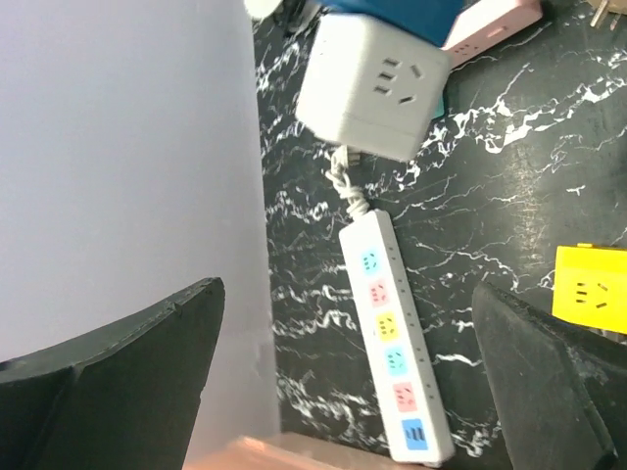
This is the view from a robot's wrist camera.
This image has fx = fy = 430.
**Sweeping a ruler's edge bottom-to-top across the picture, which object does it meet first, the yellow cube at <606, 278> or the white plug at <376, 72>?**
the yellow cube

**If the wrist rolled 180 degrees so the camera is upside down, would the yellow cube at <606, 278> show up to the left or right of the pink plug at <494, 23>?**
left

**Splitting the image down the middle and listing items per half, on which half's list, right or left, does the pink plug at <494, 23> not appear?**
left

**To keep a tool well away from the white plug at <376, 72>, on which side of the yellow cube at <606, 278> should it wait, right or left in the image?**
right

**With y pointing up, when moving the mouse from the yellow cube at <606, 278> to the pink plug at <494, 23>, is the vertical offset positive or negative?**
positive

